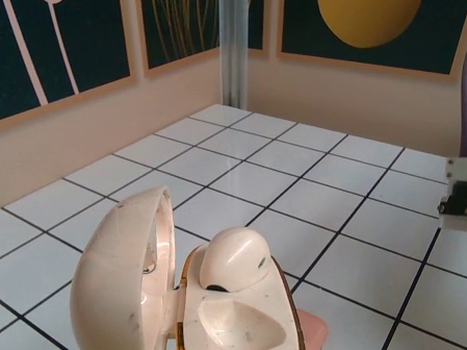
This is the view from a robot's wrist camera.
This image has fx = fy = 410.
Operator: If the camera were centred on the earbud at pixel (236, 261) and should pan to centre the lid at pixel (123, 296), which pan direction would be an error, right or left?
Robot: right
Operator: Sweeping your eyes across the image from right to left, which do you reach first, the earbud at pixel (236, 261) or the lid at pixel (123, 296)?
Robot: the earbud
